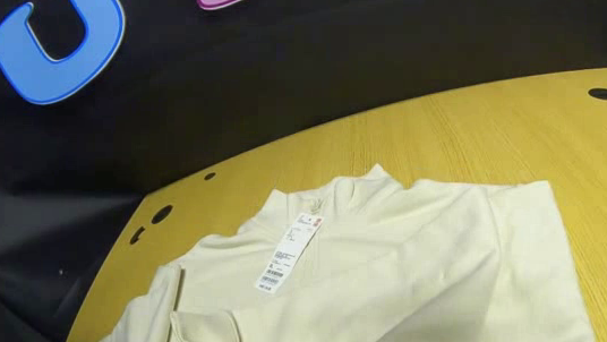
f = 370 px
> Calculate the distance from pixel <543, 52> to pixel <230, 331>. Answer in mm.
723 millimeters.
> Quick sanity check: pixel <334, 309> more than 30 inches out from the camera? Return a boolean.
False
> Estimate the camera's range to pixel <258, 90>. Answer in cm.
64.8 centimeters.
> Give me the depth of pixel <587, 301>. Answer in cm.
20.1 centimeters.
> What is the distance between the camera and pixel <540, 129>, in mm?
436 millimeters.
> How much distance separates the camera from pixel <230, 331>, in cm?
31.8 centimeters.
